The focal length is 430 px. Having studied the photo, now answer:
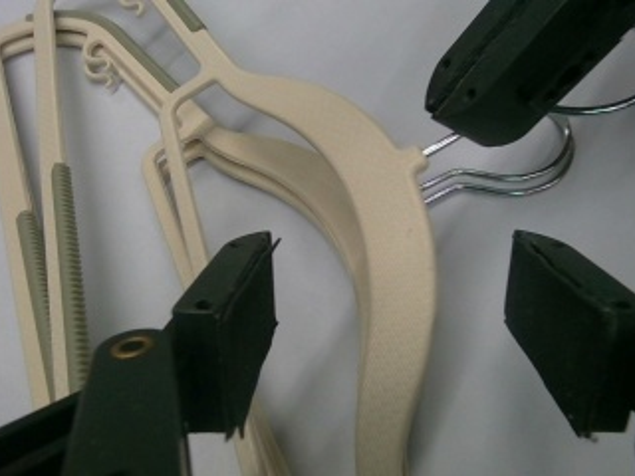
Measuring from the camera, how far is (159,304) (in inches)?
6.34

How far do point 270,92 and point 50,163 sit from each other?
0.116m

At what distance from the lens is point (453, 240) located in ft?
0.480

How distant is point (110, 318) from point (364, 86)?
0.447 ft

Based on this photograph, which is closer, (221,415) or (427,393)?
(221,415)

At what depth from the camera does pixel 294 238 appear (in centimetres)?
16.0

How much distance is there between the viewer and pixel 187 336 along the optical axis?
0.069 m

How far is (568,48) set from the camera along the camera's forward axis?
3.53 inches

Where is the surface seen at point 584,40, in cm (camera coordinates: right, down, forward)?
(5.8, -4.3, 8.8)

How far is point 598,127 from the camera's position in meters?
0.151

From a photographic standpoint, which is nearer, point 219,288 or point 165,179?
point 219,288

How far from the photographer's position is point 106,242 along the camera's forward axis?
178 mm

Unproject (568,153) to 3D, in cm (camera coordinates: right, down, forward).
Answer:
(9.1, -3.1, 14.9)

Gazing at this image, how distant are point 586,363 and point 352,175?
0.240 feet

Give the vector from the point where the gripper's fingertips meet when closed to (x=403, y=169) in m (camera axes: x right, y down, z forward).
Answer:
(0.006, -0.026, 0.002)

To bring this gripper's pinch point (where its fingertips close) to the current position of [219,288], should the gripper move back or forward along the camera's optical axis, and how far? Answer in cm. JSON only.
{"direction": "back", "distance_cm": 3.8}

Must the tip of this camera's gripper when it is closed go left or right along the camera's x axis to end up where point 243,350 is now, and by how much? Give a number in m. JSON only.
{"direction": "left", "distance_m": 0.031}

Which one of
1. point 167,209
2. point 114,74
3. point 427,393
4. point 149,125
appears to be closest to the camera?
point 427,393

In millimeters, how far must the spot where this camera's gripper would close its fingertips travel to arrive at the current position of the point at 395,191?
20

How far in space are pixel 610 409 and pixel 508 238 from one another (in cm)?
7.7

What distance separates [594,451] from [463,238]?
72 mm

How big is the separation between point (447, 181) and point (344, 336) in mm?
67

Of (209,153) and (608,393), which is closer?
(608,393)

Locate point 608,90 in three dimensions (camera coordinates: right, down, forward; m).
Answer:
(0.111, -0.057, 0.156)

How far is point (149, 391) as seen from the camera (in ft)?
0.187

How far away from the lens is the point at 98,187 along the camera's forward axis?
0.192 m

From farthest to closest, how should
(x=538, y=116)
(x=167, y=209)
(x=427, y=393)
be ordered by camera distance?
(x=167, y=209) → (x=427, y=393) → (x=538, y=116)
